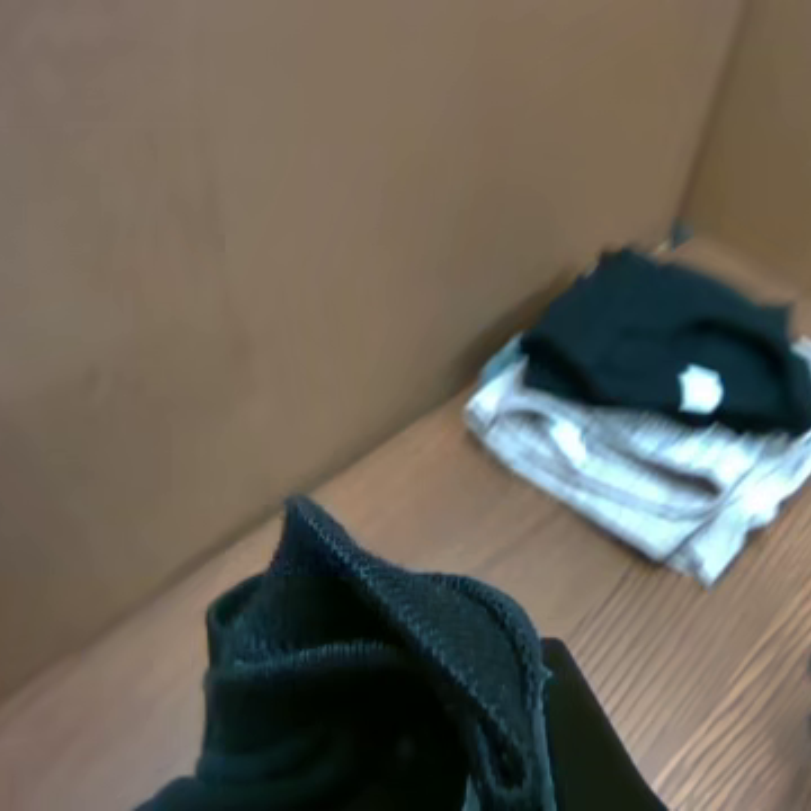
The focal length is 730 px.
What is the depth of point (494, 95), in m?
0.550
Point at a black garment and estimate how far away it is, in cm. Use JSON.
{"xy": [645, 318], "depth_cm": 65.4}
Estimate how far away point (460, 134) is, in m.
0.546
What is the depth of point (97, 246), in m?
0.371
